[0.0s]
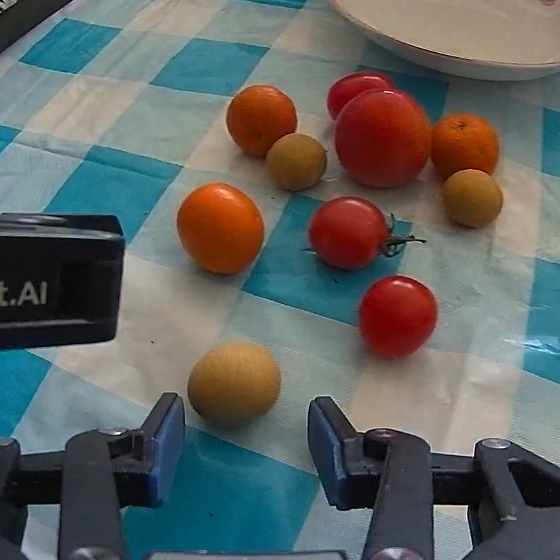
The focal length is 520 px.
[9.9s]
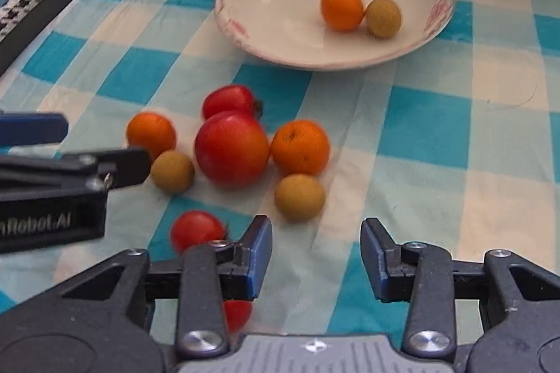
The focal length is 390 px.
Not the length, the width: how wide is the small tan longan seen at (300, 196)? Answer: The small tan longan seen at (300, 196): about 1.1 inches.
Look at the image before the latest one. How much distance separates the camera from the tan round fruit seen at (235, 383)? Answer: About 6.0 inches.
